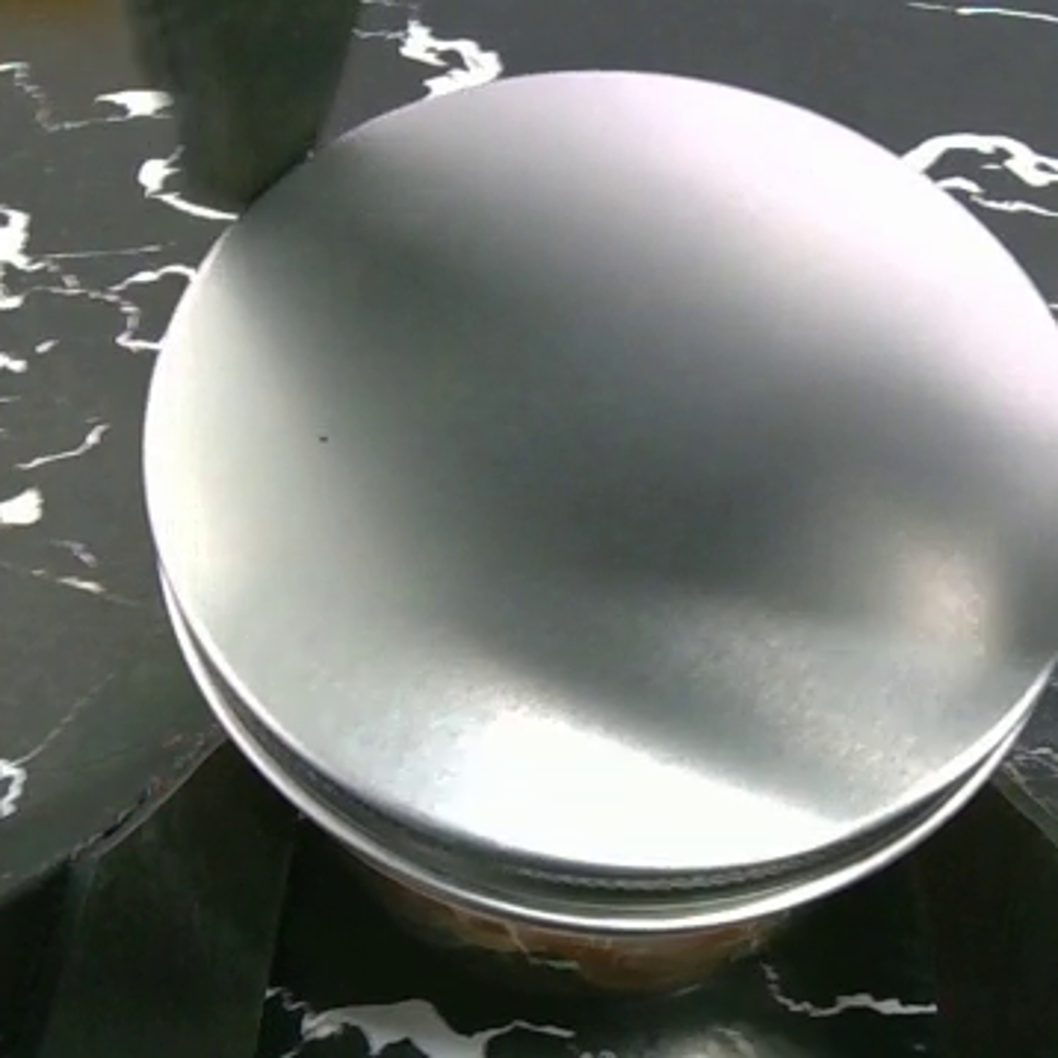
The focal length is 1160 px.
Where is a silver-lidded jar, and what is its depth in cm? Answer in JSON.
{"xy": [595, 598], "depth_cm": 9.0}
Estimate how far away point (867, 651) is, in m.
0.089
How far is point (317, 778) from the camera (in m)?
0.084
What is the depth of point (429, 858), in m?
0.087
